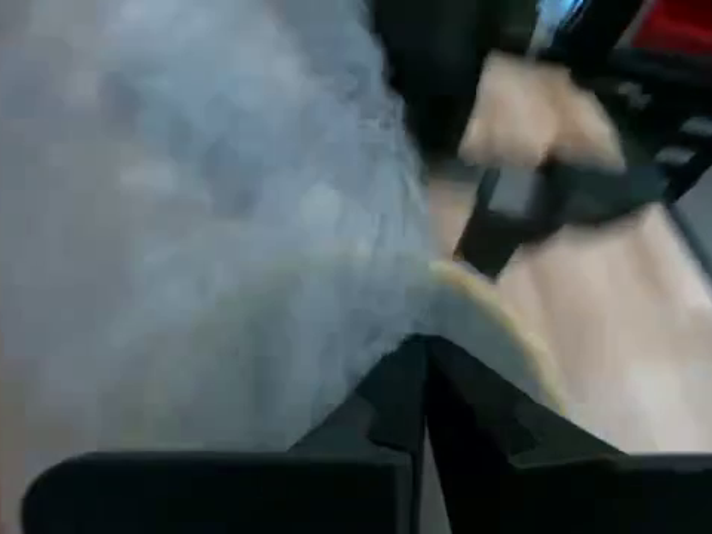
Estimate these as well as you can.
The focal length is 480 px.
depth check: the surface at column 626, row 103 beyond the surface at column 601, row 327? Answer yes or no.

yes

Give the depth of the surface at column 660, row 152 relative to the camera. Give it in cm. Number only.

57.6

distance camera the surface at column 622, row 285
Give it in cm. Number only.

30.1

How far is the surface at column 605, row 359 from where the picture was taken? Give it in cm. Number only.

25.8

